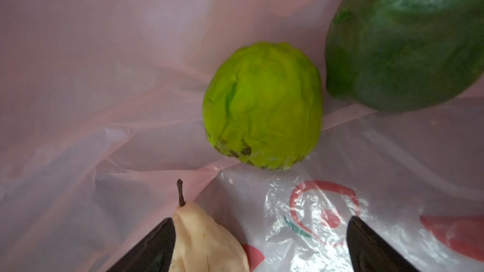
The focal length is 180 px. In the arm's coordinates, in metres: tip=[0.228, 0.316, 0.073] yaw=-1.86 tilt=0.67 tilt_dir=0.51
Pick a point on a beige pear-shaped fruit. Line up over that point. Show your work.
Beige pear-shaped fruit: pixel (210, 266)
Spot straight below the gripper: (293, 188)
Gap right in the image ≈ -0.046 m
Gap up in the image ≈ -0.045 m
Image right, in the arm's axes = (cos(yaw), sin(yaw)) = (cos(-1.86), sin(-1.86)) = (-0.285, -0.958)
Image up, in the arm's axes = (-sin(yaw), cos(yaw)) = (0.958, -0.285)
Move = gap right × image right + gap up × image up = -0.046 × (-0.285, -0.958) + (-0.045) × (0.958, -0.285) = (-0.030, 0.057) m
Target = tip + move = (0.228, 0.316) + (-0.030, 0.057) = (0.198, 0.373) m
Length of the move = √((-0.030)² + 0.057²) = 0.064 m
Lined up before the move (within 0.02 m)? 0.064 ≥ 0.02, so no
